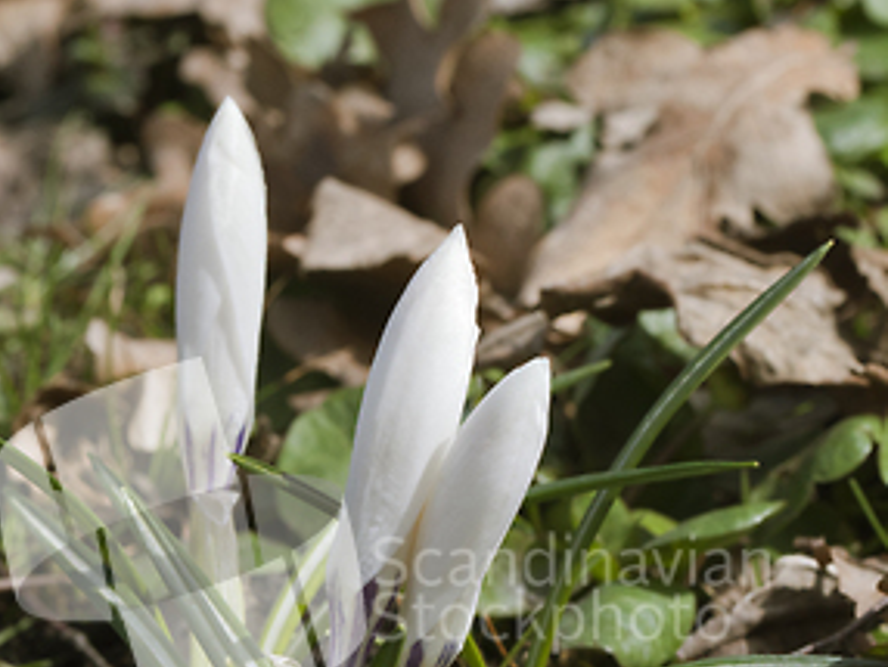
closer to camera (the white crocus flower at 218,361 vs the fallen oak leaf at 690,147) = the white crocus flower
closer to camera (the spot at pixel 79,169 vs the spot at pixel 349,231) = the spot at pixel 349,231
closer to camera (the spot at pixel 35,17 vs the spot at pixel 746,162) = the spot at pixel 746,162
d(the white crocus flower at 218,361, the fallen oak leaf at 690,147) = 17.3 centimetres
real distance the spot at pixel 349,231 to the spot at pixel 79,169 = 15.4 centimetres
